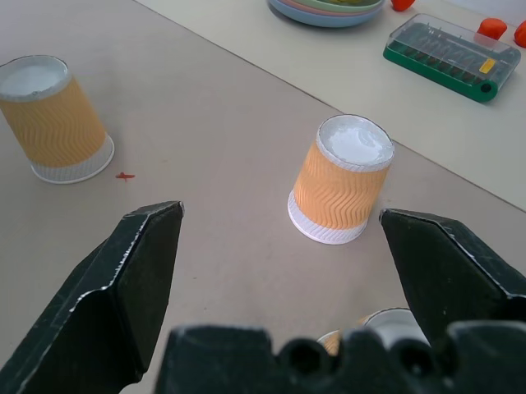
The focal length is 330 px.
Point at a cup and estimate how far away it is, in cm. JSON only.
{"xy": [333, 196], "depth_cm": 23.8}
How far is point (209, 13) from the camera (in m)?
0.532
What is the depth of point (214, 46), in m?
0.464
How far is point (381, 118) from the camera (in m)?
0.386
